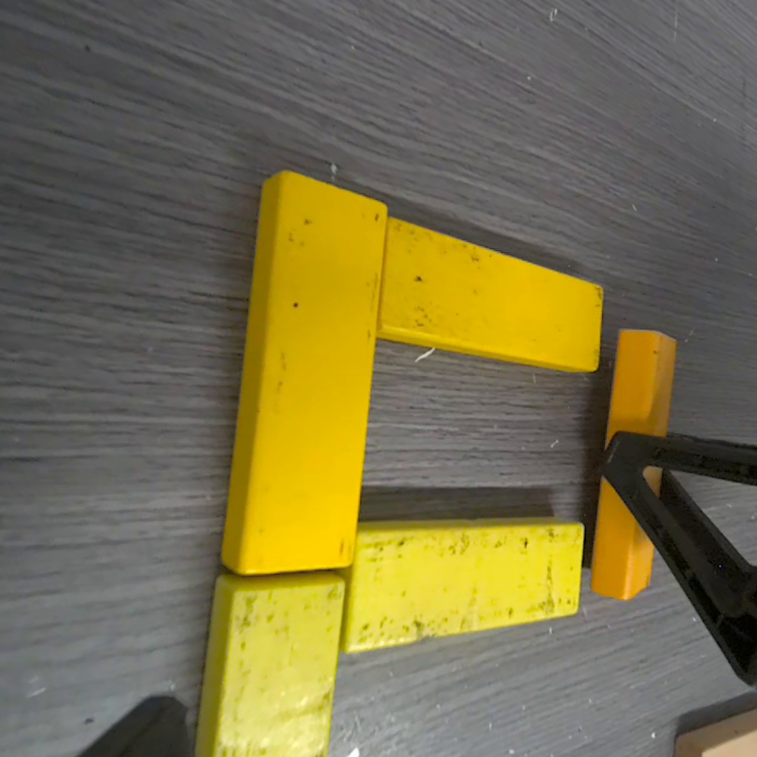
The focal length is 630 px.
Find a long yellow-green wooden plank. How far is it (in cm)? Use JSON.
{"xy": [441, 579], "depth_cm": 17.9}
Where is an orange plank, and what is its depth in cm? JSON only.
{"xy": [647, 349], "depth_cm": 22.5}
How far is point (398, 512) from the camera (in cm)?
18.7
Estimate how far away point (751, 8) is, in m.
0.33
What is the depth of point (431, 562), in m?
0.18
